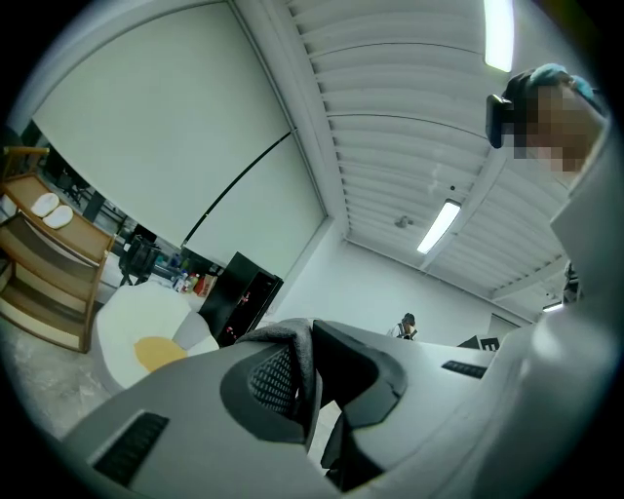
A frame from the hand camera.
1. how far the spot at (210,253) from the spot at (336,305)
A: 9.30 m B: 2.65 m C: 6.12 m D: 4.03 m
B
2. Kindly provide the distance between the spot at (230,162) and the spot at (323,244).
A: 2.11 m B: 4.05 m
A
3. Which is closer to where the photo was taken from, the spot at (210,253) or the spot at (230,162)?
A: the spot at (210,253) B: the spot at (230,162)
B
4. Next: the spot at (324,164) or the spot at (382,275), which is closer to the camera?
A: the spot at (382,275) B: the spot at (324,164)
B
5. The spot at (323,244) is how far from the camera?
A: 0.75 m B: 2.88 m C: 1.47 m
B
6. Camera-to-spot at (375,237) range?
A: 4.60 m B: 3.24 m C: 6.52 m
B
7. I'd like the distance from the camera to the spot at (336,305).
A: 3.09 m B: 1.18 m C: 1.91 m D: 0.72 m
A
